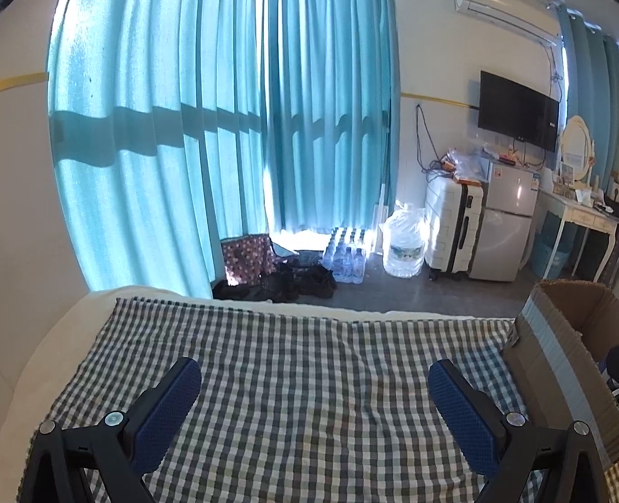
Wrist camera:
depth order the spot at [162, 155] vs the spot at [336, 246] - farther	The spot at [336, 246].
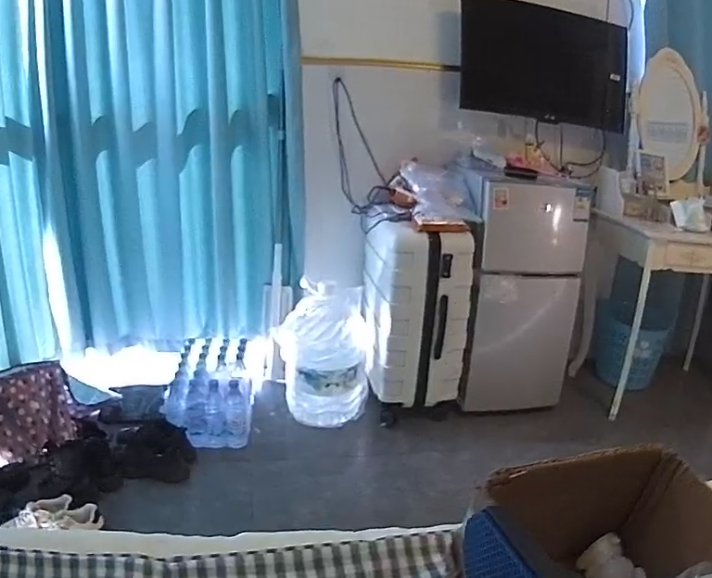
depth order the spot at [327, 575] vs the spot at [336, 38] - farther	The spot at [336, 38].
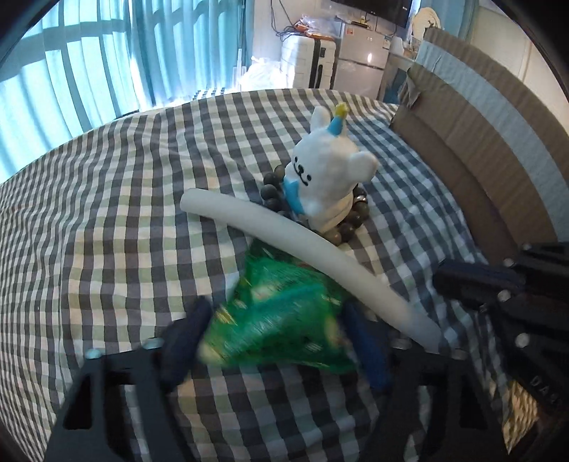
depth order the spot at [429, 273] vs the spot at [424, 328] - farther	The spot at [429, 273].
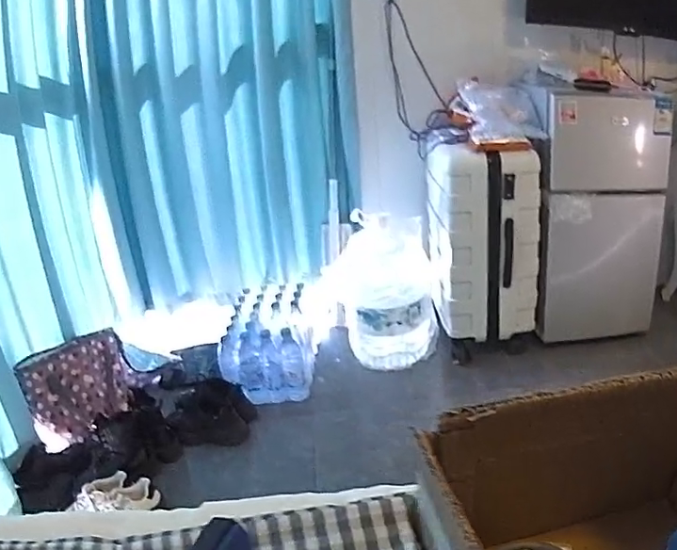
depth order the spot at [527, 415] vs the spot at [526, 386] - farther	The spot at [526, 386].
